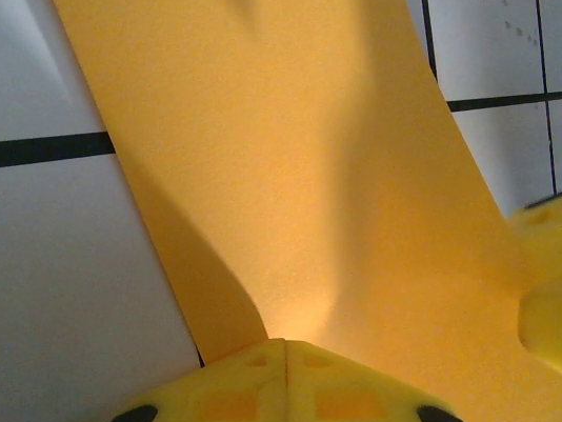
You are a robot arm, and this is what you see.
Input: Along the viewing direction, how far away is the spot at (195, 12)? Answer in a sentence.
Output: Along the camera's viewing axis, the spot at (195, 12) is 3.3 inches out.
Input: Could you estimate how far the spot at (297, 419) is from the camera? Answer in a sentence.
Output: The z-distance from the camera to the spot at (297, 419) is 2.4 inches.
Input: what depth is the spot at (88, 68) at
Answer in a sentence.
Output: The distance between the camera and the spot at (88, 68) comes out to 2.8 inches.
Input: What's the camera's distance to the spot at (334, 85)? Answer in a sentence.
Output: The distance from the camera to the spot at (334, 85) is 4.3 inches.
Input: Are the camera and the spot at (489, 283) less than 11 inches apart?
Output: Yes.
Input: Say the depth of the spot at (213, 40). Answer in a sentence.
Output: The z-distance from the camera to the spot at (213, 40) is 3.4 inches.
Input: Could you tell me how far apart the spot at (88, 68) and the spot at (334, 85) really are? Answer in a sentence.
Output: Measured point to point, the spot at (88, 68) and the spot at (334, 85) are 2.4 inches apart.
